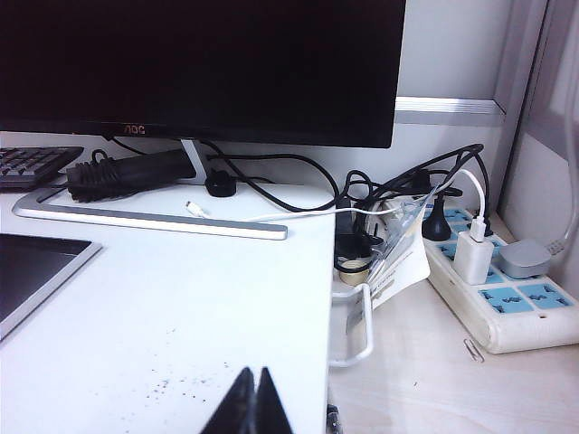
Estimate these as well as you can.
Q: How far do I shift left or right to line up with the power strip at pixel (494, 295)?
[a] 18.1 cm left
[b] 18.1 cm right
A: [b] 18.1 cm right
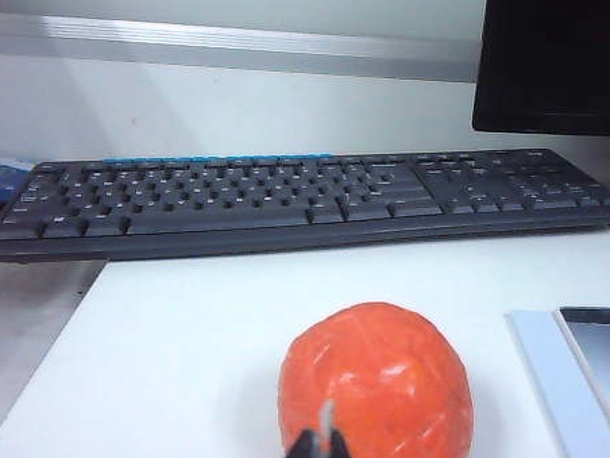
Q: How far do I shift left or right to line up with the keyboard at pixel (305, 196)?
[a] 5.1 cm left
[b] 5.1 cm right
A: [a] 5.1 cm left
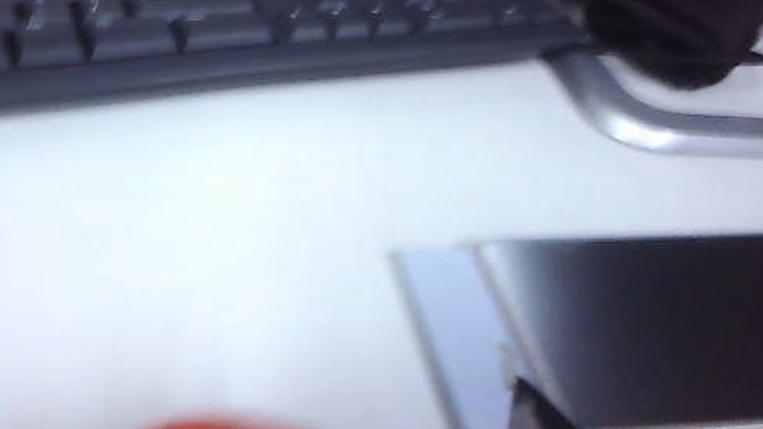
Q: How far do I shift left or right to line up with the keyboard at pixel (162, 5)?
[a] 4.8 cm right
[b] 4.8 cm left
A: [b] 4.8 cm left
